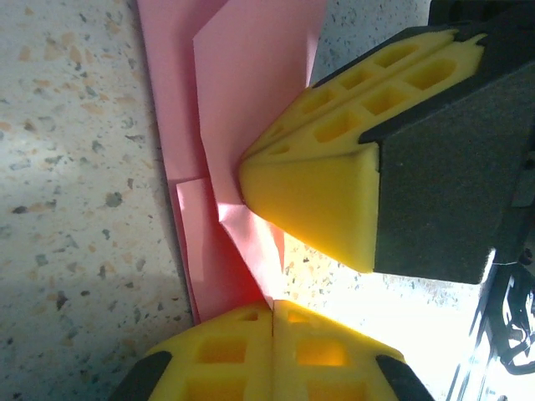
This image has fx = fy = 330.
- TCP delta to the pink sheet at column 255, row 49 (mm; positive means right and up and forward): -5, +69, +34
